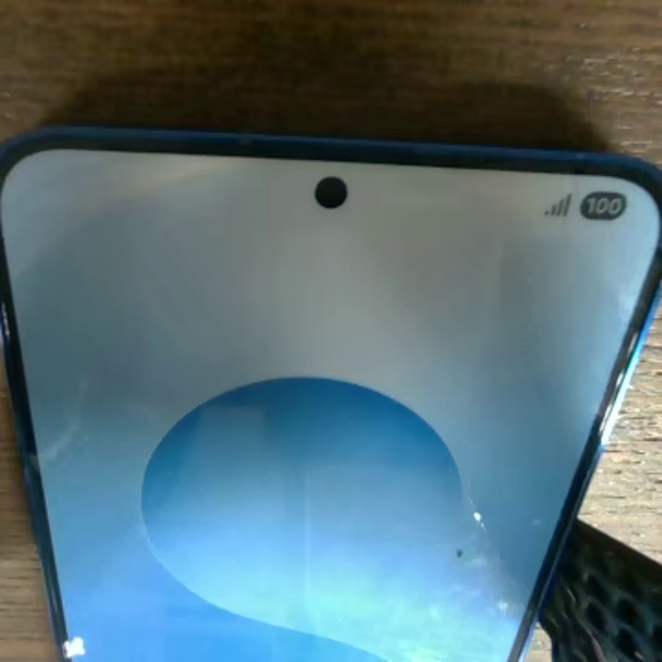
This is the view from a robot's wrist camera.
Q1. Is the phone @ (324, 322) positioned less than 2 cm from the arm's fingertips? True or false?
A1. False.

